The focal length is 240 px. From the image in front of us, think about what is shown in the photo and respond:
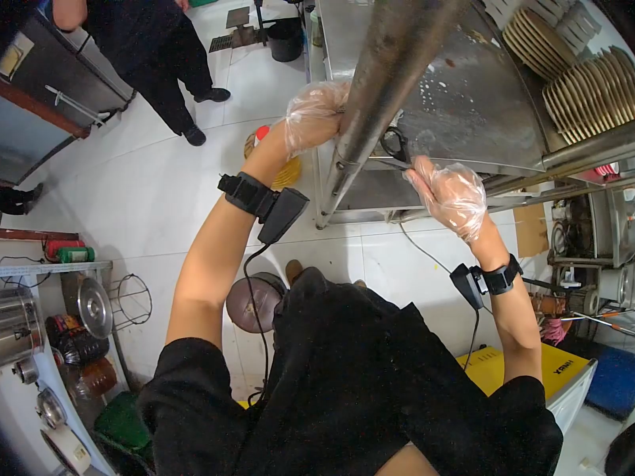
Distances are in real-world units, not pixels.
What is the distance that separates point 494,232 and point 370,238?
3.598 ft

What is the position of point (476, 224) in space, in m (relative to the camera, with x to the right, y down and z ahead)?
(0.197, -0.018, 0.257)

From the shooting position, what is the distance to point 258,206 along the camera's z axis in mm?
272

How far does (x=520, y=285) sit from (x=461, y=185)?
0.157 metres

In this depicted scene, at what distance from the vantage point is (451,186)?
250mm

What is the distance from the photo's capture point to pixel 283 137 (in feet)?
0.824

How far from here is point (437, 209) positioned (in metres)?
0.277

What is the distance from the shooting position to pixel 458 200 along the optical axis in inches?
9.92

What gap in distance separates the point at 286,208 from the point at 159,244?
1.415 metres

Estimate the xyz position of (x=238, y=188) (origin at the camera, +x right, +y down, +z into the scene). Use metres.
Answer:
(-0.086, -0.054, 0.252)

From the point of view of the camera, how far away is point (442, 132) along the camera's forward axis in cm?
30.9

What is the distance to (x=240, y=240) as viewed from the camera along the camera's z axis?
10.71 inches

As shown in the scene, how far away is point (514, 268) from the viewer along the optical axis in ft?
0.793

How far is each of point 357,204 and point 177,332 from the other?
24.38 inches

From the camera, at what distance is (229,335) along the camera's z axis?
4.150 ft

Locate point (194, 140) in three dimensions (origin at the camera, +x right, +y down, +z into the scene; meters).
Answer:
(-0.768, -0.611, 1.291)
